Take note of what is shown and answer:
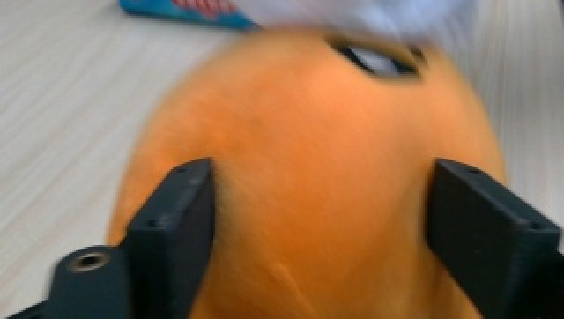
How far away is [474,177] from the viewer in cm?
8.4

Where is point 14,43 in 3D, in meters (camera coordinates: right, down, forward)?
(-0.226, -0.098, 0.326)

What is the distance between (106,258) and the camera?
0.211 feet

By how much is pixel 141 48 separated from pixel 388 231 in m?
0.279

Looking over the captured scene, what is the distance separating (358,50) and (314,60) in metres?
0.016

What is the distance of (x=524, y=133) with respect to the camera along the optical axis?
219mm

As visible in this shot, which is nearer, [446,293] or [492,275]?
[492,275]

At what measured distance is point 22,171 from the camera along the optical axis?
0.223m

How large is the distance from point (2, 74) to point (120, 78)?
0.097m

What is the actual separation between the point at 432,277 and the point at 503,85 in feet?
0.680

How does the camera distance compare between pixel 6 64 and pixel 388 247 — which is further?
pixel 6 64

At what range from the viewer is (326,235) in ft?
0.273

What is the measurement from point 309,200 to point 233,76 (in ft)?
0.126

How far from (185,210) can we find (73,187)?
172mm

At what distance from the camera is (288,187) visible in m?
0.085

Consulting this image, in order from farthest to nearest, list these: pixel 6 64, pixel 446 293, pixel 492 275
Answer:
pixel 6 64, pixel 446 293, pixel 492 275

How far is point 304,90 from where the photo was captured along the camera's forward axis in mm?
108

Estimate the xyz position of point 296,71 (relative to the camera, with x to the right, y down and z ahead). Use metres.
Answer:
(0.004, -0.026, 0.111)

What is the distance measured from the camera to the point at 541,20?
0.301 metres

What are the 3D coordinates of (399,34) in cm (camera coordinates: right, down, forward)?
(3.7, -4.0, 12.1)

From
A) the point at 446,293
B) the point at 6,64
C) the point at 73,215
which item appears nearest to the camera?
the point at 446,293

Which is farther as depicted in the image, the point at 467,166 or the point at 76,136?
the point at 76,136

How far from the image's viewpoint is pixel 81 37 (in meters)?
0.325
